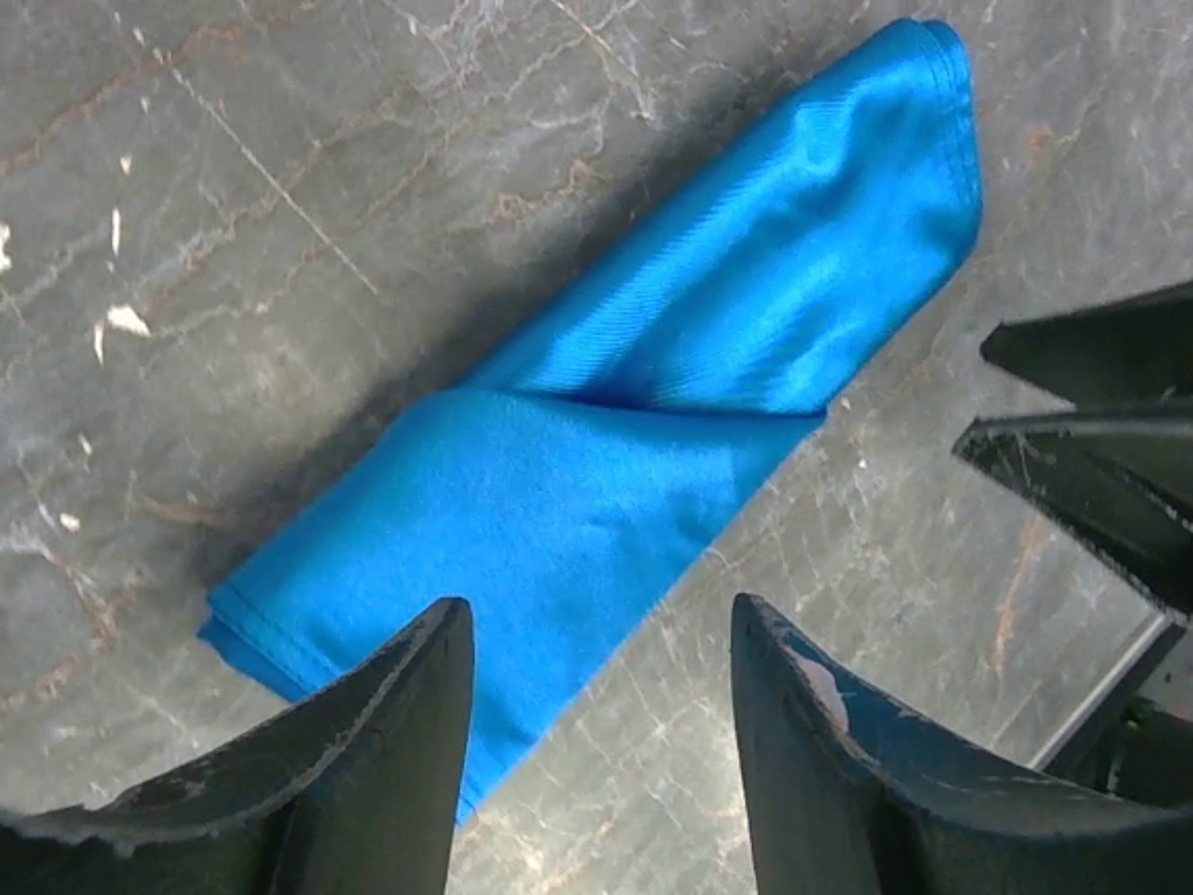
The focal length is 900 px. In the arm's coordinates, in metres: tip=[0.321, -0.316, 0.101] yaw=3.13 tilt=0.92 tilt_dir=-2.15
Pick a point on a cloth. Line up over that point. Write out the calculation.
Cloth: at (548, 488)
Where the gripper would land: (434, 552)
Error right in the image ≈ 0.030 m
Error up in the image ≈ 0.012 m
Image right, in the arm's axes = (cos(yaw), sin(yaw)) = (cos(3.13), sin(3.13)) = (-1.000, 0.012)
Image up, in the arm's axes = (-sin(yaw), cos(yaw)) = (-0.012, -1.000)
Move = error right × image right + error up × image up = 0.030 × (-1.000, 0.012) + 0.012 × (-0.012, -1.000) = (-0.030, -0.012) m
New position = tip + move = (0.321, -0.316) + (-0.030, -0.012) = (0.291, -0.328) m
Distance to move = √((-0.030)² + (-0.012)²) = 0.032 m
Already lined up (within 0.02 m)? 0.032 ≥ 0.02, so no
